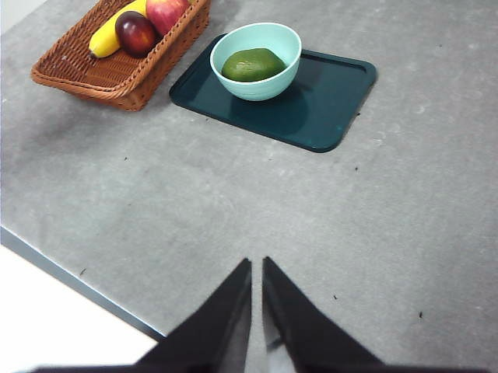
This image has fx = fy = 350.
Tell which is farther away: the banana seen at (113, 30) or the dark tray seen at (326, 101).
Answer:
The banana
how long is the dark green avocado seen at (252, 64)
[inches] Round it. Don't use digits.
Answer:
Three inches
